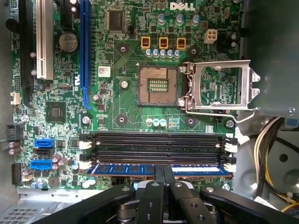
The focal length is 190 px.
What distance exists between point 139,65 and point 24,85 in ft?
0.392

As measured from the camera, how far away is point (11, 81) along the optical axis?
0.197 meters

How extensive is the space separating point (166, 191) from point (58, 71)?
165 millimetres

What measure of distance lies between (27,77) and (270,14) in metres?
0.239

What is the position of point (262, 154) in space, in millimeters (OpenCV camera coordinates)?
(125, 45, 204)

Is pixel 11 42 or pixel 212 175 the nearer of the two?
pixel 212 175

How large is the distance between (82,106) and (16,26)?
0.341 feet

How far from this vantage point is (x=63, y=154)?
0.203 metres

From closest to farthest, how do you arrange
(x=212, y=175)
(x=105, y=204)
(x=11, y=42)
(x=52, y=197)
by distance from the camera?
1. (x=105, y=204)
2. (x=212, y=175)
3. (x=11, y=42)
4. (x=52, y=197)

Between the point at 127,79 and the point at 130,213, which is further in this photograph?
the point at 127,79

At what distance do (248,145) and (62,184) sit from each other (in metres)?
0.217

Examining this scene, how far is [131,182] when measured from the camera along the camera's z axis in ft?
0.633

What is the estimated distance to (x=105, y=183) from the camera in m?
0.206

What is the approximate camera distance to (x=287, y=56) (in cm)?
14.0

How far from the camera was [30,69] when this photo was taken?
0.188 metres

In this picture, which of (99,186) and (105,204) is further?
(99,186)

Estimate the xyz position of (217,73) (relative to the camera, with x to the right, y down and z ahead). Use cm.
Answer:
(7.2, -4.4, 19.7)

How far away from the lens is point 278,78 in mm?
148

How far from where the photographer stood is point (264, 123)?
0.676 ft

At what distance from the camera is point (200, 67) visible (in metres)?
0.190

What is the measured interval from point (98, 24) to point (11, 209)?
0.220 metres

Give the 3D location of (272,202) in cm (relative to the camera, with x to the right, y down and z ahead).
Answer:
(13.9, 10.1, 20.8)

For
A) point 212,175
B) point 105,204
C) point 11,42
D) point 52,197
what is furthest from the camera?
point 52,197
